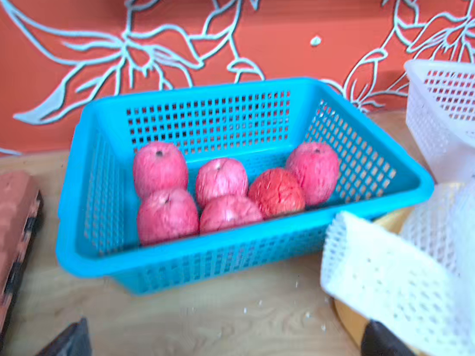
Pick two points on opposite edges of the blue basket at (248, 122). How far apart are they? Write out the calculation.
True size: about 35.1 cm
Opposite edges: (59, 203), (415, 162)
Apparent size = sqrt((415 - 59)^2 + (203 - 162)^2) = 358 px
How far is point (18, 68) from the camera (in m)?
0.426
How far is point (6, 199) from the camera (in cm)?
31.5
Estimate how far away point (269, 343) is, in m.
0.270
